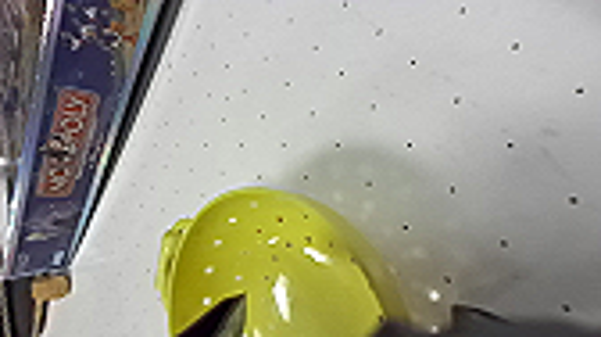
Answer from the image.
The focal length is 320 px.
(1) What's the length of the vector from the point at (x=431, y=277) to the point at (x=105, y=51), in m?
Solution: approximately 0.267 m
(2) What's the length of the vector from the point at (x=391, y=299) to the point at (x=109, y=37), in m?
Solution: approximately 0.259 m
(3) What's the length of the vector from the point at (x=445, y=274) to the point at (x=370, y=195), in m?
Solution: approximately 0.045 m
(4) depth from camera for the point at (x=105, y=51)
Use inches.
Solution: approximately 9.7 in
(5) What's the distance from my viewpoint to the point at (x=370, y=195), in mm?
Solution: approximately 151 mm
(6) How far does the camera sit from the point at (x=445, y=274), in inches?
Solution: approximately 5.1 in
